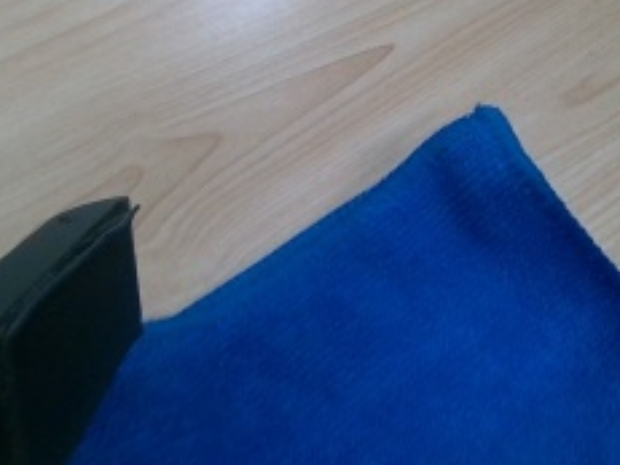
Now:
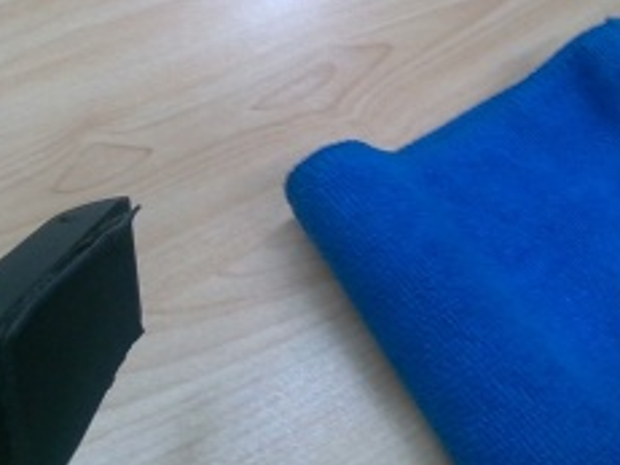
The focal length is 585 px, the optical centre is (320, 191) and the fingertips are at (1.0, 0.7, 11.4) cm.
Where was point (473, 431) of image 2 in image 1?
out of view
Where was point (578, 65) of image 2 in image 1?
[440, 171]
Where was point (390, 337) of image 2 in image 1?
out of view
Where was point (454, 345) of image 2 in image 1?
out of view
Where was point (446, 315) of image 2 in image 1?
out of view
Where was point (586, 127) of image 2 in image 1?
[453, 250]
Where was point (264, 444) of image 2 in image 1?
out of view
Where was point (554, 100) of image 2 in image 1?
[411, 216]
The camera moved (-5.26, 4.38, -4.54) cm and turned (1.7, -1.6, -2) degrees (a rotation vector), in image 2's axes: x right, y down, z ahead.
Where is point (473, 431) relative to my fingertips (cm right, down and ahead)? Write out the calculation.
In image 1: out of view, so can't triangulate
Depth: about 13.3 cm
Right of the camera = (x - centre x) * depth / focal length = (473 - 320) * 13.3 / 585 = 3.5 cm
Down from the camera = (y - centre y) * depth / focal length = (431 - 191) * 13.3 / 585 = 5.5 cm
Offset = (right, down, depth) - fingertips = (3.5, 5.5, 13.3) - (1.0, 0.7, 11.4) = (2.5, 4.8, 1.9) cm
Between the fingers? no
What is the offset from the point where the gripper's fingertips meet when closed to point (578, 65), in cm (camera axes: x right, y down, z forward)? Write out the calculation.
In image 1: (440, 171)
Lens distortion: small
Without the rotation = (440, 171) rotated by (-1.7, 1.6, 2) degrees = (457, 193)
Shift in y = 193 - 65 = 128 px
Pixels from centre = 193 - 191 = 2 px
Depth = (focal length * move down - pixels from centre * move ahead) / shift = (585 * 4.38 - 2 * (-4.54)) / 128 = (2562.3 - (-9.08)) / 128 = 2571.38 / 128 = 20.1 cm
Right of the camera = (x - centre x) * depth / focal length = (578 - 320) * 20.1 / 585 = 8.9 cm
Down from the camera = (y - centre y) * depth / focal length = (65 - 191) * 20.1 / 585 = -4.3 cm
Offset = (right, down, depth) - fingertips = (8.9, -4.3, 20.1) - (1.0, 0.7, 11.4) = (7.9, -5.0, 8.7) cm
Between the fingers? no
